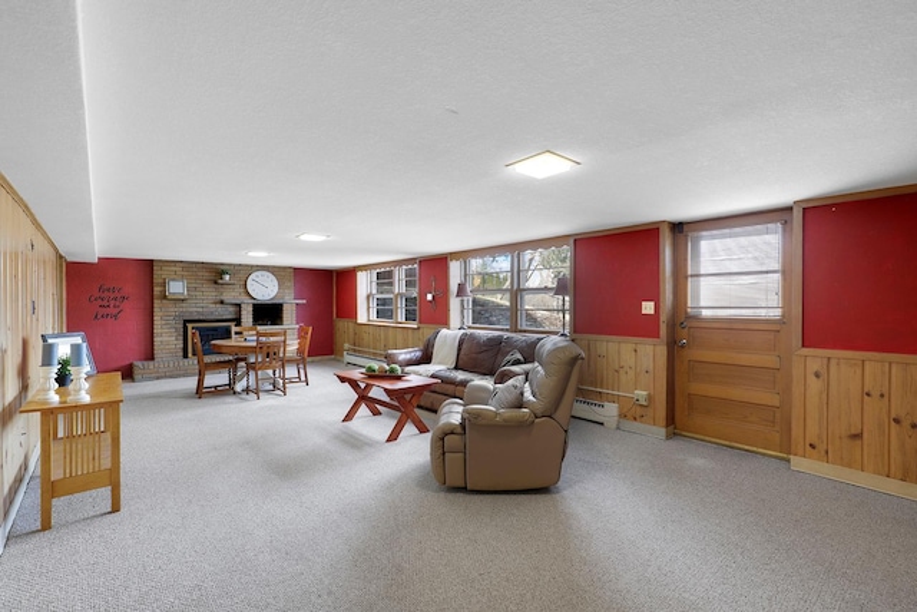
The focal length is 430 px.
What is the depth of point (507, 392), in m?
2.973
